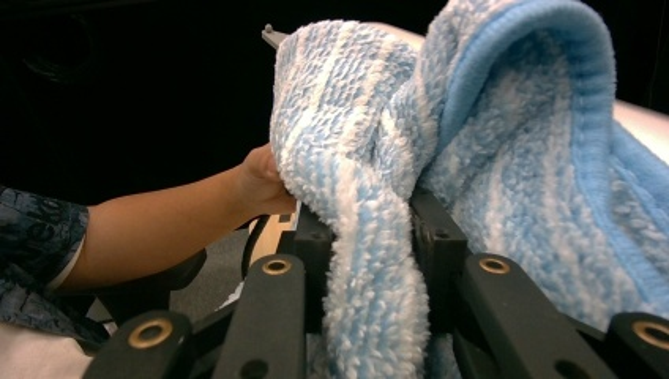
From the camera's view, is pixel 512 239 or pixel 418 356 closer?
pixel 418 356

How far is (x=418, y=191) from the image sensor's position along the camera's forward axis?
0.320 ft

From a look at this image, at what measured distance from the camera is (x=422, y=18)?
3.991 ft

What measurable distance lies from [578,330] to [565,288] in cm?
1.9

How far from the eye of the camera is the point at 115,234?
0.406m

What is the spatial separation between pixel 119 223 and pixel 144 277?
0.083 m

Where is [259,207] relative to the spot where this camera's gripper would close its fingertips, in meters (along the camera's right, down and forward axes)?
(-0.082, 0.009, 0.228)

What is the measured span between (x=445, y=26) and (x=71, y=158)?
1.455 meters

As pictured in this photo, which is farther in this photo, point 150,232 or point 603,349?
point 150,232

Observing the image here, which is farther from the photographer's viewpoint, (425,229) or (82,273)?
(82,273)

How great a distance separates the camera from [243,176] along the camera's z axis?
1.038 ft

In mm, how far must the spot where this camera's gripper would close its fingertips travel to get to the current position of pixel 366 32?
61

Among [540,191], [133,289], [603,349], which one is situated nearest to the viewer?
[603,349]

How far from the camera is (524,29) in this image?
0.265 feet

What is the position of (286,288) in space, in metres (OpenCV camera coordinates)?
(-0.009, 0.019, 0.066)

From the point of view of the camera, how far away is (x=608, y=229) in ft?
0.264

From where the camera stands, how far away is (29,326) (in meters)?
0.296

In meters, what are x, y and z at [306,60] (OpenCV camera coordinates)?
(-0.009, -0.046, 0.121)

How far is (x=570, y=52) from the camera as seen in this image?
0.086 meters

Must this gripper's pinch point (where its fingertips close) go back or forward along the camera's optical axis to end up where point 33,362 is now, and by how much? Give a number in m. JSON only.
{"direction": "forward", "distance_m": 0.171}

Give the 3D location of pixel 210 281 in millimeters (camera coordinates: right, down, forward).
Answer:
(-517, 386, 1442)

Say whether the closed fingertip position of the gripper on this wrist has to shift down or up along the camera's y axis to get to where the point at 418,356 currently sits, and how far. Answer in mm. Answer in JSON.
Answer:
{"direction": "down", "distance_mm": 26}

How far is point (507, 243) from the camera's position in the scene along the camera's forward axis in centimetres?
9.2

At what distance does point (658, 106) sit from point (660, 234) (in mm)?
1713

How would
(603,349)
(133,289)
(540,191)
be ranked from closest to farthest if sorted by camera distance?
1. (603,349)
2. (540,191)
3. (133,289)

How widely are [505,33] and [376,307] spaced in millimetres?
70
